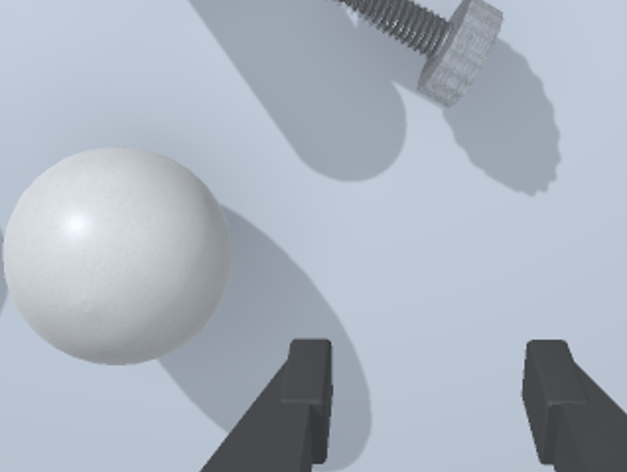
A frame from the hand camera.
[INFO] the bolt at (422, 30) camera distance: 0.209 m
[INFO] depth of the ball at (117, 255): 0.199 m
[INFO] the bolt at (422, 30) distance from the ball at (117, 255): 0.096 m
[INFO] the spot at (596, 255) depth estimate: 0.249 m
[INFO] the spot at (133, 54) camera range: 0.237 m
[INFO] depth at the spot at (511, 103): 0.233 m
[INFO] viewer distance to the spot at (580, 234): 0.246 m
